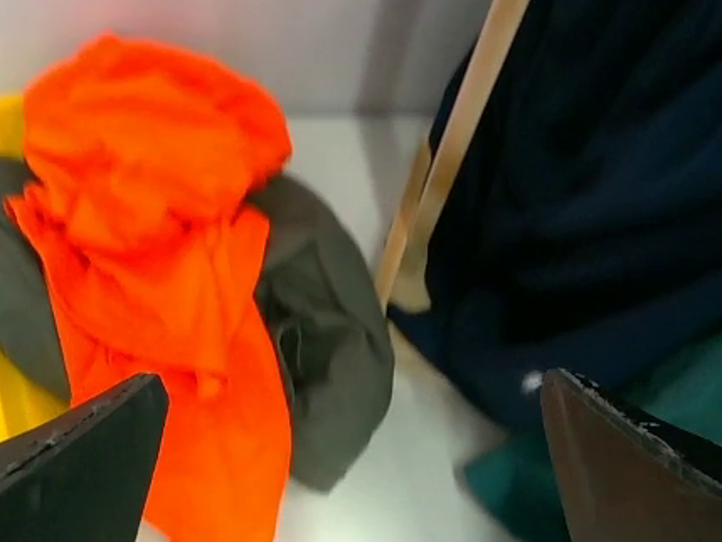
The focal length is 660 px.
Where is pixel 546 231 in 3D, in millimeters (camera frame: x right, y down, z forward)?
(117, -25, 419)

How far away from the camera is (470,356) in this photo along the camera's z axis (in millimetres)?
433

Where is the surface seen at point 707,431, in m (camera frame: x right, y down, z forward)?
(0.171, 0.079, 0.318)

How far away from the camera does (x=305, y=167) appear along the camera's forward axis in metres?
0.640

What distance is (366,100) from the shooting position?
68.8 cm

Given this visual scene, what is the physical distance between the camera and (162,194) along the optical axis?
0.442 metres

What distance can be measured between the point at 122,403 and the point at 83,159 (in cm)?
37.7

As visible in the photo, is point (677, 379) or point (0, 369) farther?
point (0, 369)

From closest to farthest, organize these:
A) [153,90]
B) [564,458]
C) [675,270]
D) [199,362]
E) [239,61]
[564,458], [675,270], [199,362], [153,90], [239,61]

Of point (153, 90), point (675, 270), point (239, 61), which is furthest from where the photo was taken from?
point (239, 61)

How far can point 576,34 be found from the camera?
428 mm

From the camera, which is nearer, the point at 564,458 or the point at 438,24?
the point at 564,458

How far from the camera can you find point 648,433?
4.01 inches

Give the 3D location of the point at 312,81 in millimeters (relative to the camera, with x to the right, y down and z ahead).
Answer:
(-50, -187, 654)

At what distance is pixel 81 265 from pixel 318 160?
0.896 ft

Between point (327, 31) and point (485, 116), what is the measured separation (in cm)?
16.8

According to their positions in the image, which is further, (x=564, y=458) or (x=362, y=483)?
(x=362, y=483)

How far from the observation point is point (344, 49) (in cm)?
62.8

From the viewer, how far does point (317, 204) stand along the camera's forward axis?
1.635 feet

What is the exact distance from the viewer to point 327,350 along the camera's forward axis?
455mm

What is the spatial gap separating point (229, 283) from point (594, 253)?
23.4cm

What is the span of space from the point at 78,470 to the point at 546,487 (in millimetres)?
421

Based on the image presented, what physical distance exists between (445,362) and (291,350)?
0.356ft
